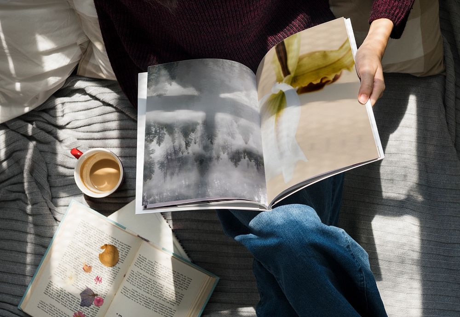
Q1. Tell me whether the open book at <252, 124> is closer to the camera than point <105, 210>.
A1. Yes.

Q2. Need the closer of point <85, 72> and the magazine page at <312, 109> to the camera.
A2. The magazine page at <312, 109>.

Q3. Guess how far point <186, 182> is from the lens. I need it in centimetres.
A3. ~95.6 cm.

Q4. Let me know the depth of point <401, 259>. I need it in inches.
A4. ~47.9 in.

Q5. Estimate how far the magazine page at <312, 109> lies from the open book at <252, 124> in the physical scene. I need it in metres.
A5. ~0.120 m.

